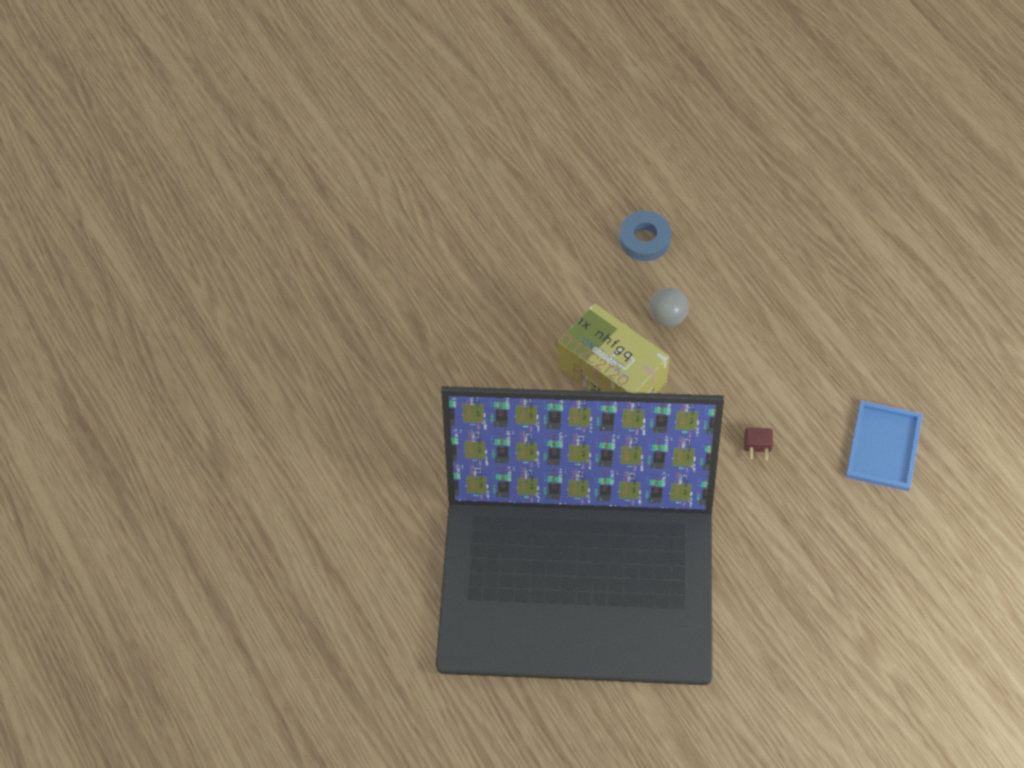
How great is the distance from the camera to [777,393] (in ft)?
6.90

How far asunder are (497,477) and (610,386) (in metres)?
0.20

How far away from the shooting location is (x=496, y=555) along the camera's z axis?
199.3cm

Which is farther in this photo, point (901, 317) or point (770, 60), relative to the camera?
point (770, 60)

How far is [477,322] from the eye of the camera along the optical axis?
2169mm

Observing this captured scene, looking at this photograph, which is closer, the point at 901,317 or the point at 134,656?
the point at 134,656

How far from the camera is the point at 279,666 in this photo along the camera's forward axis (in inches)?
76.66

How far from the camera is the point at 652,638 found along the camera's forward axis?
1936 millimetres

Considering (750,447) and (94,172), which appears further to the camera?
(94,172)

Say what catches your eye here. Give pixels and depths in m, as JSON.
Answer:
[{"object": "plug", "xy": [758, 441], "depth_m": 2.043}, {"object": "laptop", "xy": [579, 534], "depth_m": 2.004}]

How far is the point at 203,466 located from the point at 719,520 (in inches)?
26.10

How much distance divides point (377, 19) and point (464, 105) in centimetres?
21.3

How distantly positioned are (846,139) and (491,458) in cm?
74.2

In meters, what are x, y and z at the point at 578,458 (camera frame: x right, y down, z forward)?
(0.081, 0.090, 1.954)

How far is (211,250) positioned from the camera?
7.346 feet

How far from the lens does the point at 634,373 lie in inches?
80.45

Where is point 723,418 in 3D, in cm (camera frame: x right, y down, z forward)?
(27.4, 4.5, 208.7)

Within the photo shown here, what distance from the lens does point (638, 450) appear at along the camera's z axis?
1.94 m
